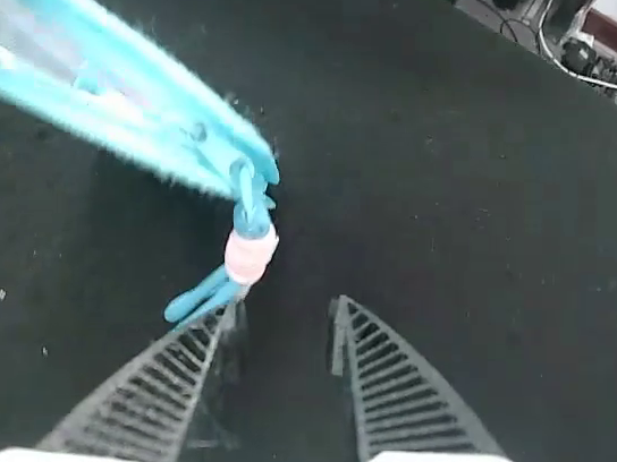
For the log: distance between the surface at column 479, row 212 and the surface at column 10, row 128, in inches?
11.7 inches
For the log: distance between the surface at column 48, row 418 and the surface at column 166, row 195, in inches?
5.3 inches
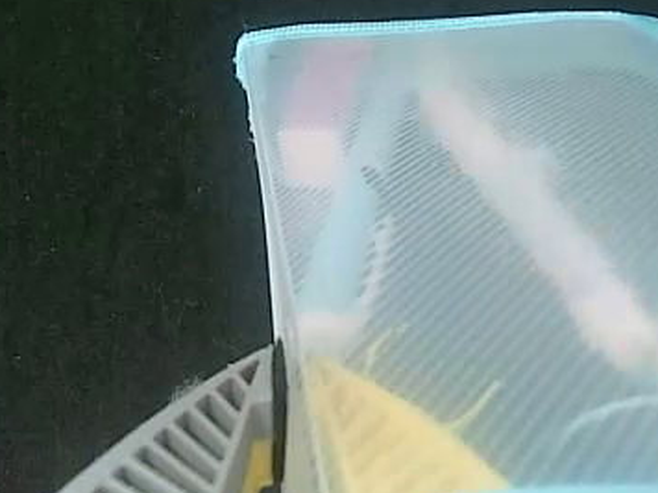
For the log: distance between the surface at column 98, row 71 and the surface at column 228, row 148, in inches?
1.6 inches
For the log: distance between the surface at column 220, row 261 and the surface at column 121, row 209, in inches?
1.2 inches
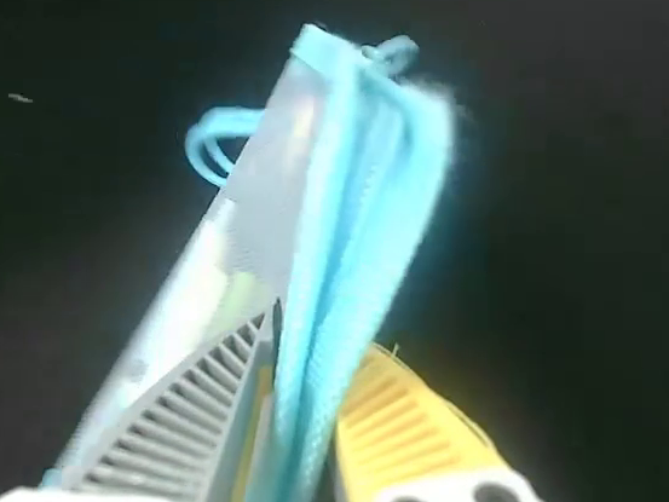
For the log: distance between the thin light-blue loop strap at pixel column 199, row 150 and the surface at column 600, row 41, in inches?
9.0 inches
For the log: distance between the surface at column 499, row 420 and the surface at column 189, row 217, in inches?
6.9 inches
